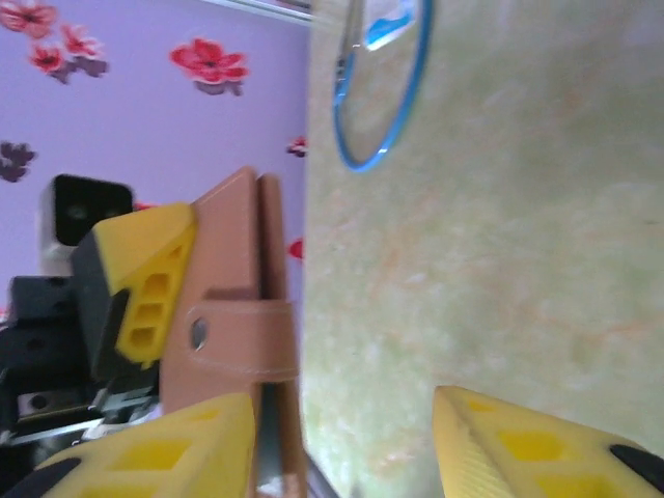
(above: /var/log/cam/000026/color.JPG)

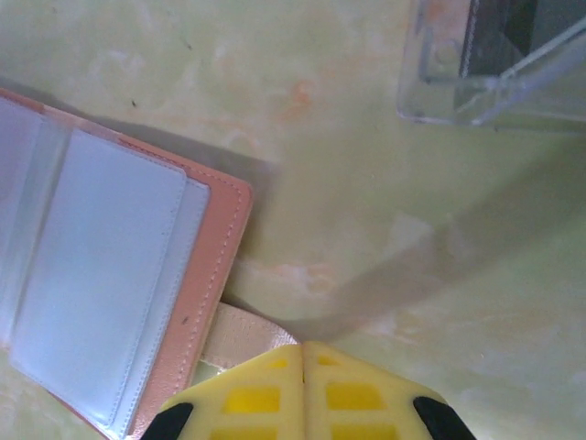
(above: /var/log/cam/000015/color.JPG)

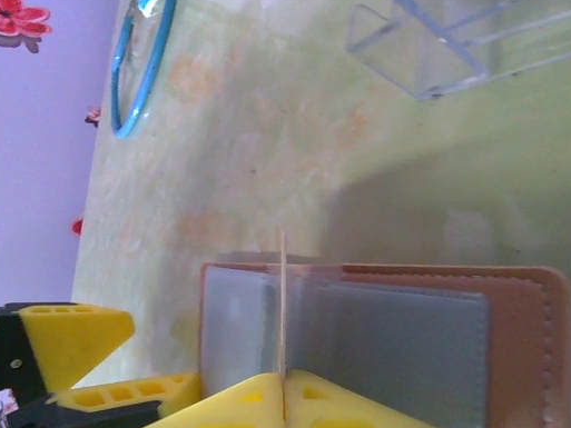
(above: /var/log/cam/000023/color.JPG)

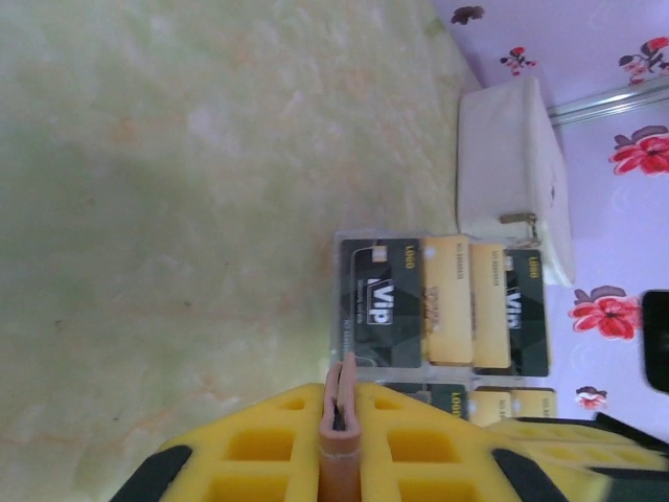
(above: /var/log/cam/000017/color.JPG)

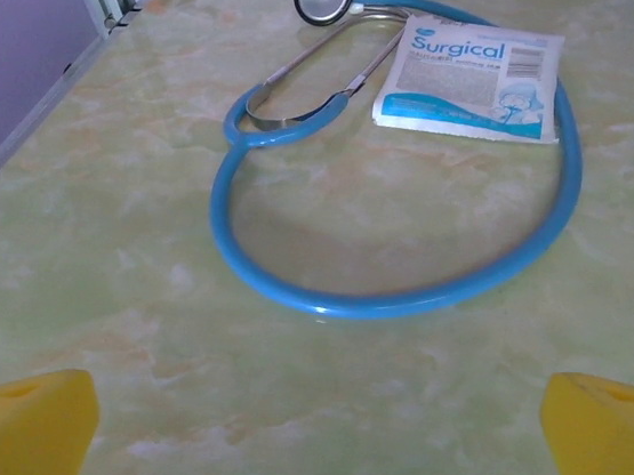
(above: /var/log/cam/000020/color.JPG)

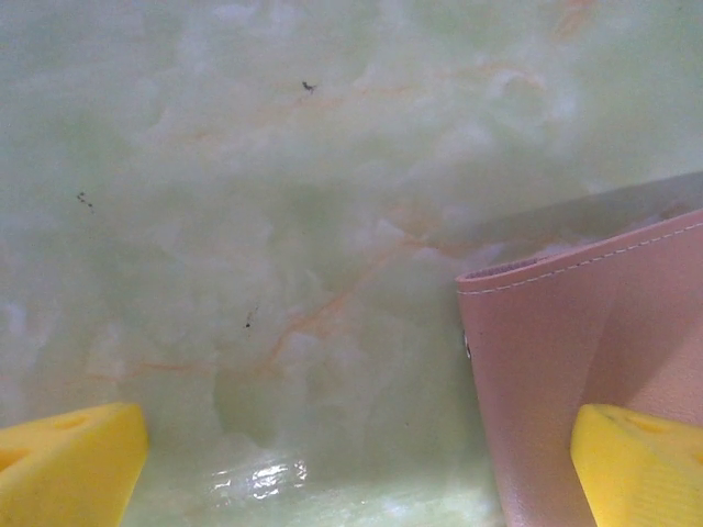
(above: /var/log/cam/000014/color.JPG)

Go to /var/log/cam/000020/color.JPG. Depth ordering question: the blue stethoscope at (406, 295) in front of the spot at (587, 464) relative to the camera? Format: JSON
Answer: {"estimate": false}
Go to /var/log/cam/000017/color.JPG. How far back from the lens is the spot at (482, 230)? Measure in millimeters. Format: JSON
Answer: {"estimate_mm": 478}
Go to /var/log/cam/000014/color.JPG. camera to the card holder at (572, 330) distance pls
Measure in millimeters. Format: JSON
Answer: {"estimate_mm": 92}
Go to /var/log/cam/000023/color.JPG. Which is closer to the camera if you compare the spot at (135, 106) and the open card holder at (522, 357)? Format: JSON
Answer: {"estimate": "open card holder at (522, 357)"}
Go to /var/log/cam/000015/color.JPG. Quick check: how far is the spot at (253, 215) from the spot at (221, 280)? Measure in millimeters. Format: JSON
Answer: {"estimate_mm": 25}
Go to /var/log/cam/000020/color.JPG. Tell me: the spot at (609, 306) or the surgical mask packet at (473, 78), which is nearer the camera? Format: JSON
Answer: {"estimate": "spot at (609, 306)"}
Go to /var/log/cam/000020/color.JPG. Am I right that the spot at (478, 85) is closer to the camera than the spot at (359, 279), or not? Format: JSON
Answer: {"estimate": false}
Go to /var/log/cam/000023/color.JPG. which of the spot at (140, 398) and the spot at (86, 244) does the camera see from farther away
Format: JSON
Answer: {"estimate": "spot at (86, 244)"}
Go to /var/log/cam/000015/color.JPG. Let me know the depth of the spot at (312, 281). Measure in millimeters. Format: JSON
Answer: {"estimate_mm": 115}
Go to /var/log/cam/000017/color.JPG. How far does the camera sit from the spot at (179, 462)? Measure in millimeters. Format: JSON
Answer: {"estimate_mm": 58}
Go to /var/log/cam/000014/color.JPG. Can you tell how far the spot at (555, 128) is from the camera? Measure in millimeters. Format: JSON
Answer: {"estimate_mm": 101}
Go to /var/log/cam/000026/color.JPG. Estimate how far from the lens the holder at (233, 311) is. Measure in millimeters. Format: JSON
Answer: {"estimate_mm": 119}
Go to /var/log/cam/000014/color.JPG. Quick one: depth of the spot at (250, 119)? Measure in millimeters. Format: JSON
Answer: {"estimate_mm": 93}
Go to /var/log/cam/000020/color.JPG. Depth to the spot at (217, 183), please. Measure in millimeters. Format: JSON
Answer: {"estimate_mm": 221}
